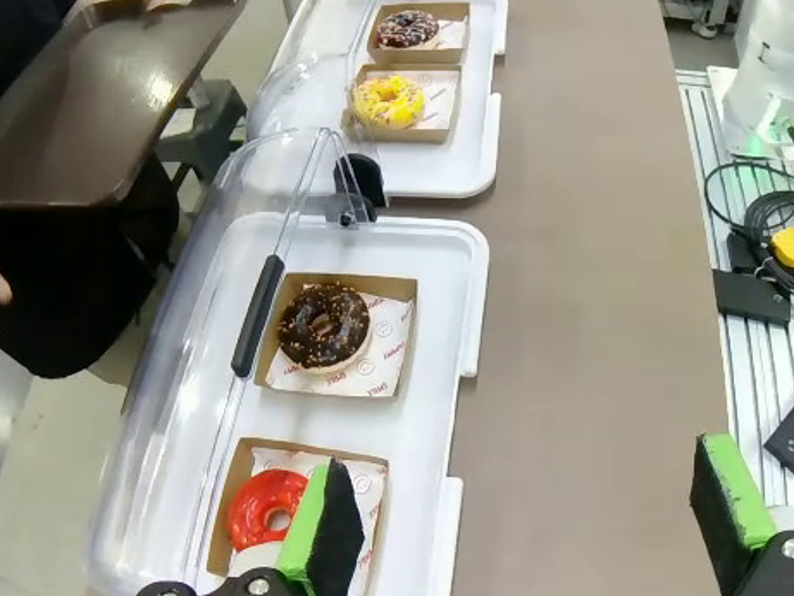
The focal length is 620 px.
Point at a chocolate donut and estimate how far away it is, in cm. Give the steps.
Location: (324, 324)
Edges: (291, 360), (358, 293)
Size in the image = sqrt((358 - 291)^2 + (360 - 293)^2) = 95 px
Actual size ≈ 9.3 cm
Depth = focal length * actual size / size in the image = 620 * 9.3 / 95 = 60.7 cm
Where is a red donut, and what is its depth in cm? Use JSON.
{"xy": [274, 490], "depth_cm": 50.0}
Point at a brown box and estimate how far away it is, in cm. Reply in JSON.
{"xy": [446, 11], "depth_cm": 91.7}
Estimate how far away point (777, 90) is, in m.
0.886
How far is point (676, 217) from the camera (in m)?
0.698
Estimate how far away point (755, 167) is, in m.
0.936
